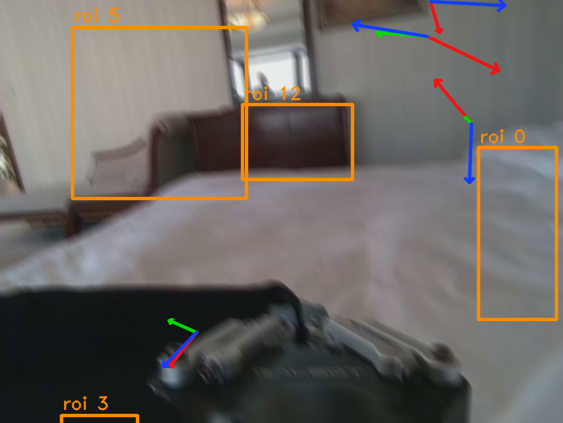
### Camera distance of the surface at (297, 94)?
3.19m

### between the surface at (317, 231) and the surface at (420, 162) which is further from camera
The surface at (420, 162)

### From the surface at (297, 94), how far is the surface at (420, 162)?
1.13m

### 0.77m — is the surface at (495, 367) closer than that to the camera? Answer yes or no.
Yes

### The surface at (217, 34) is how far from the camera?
3.21m

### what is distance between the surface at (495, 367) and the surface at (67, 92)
4.10m

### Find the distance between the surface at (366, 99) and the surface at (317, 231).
2.67m

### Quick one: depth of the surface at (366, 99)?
3.13m

